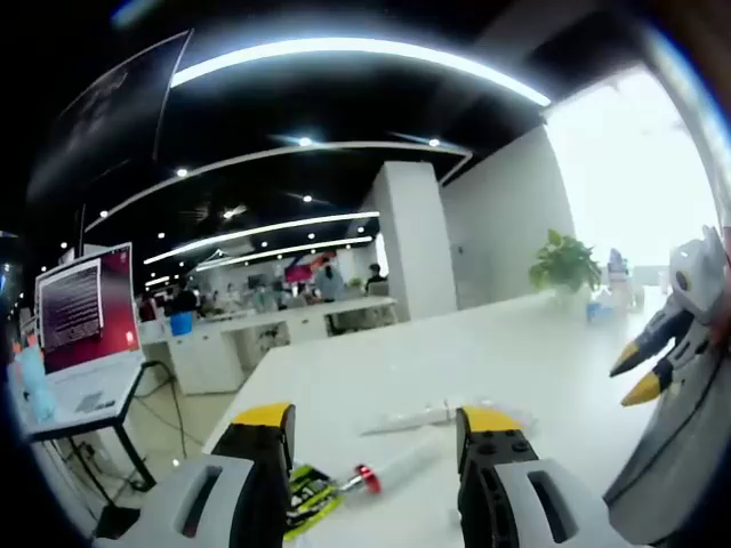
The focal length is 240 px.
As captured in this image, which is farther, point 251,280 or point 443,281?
point 251,280

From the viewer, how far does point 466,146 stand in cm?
260.9

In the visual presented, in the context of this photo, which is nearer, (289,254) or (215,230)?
(215,230)

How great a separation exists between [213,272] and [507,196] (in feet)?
19.377

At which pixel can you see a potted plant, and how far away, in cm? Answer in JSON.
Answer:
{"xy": [565, 265], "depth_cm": 84.7}

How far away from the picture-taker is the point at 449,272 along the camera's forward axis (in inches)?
121.04

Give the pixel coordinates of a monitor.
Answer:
(86, 303)

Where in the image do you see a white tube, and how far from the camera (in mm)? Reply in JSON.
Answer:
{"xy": [440, 413], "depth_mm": 367}

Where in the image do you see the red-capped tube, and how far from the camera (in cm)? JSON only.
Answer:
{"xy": [394, 468], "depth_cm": 27.6}

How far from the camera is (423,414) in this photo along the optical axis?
0.382 metres

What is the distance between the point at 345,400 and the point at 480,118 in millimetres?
2988

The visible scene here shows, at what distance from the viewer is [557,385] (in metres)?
0.366

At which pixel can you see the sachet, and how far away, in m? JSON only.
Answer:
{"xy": [306, 491], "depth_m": 0.234}

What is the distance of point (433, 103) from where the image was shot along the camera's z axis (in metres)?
1.848

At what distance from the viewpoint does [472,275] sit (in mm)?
3525

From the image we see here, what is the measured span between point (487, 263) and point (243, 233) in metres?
4.654

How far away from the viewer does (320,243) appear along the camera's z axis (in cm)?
530.3

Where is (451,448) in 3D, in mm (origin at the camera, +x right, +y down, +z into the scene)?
(110, 222, 298)

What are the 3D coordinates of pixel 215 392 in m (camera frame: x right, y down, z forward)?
(-1.889, 1.092, 2.210)

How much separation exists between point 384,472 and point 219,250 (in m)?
5.945

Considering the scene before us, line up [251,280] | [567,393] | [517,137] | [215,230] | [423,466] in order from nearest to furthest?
1. [423,466]
2. [567,393]
3. [517,137]
4. [215,230]
5. [251,280]

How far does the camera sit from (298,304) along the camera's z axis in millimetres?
4151
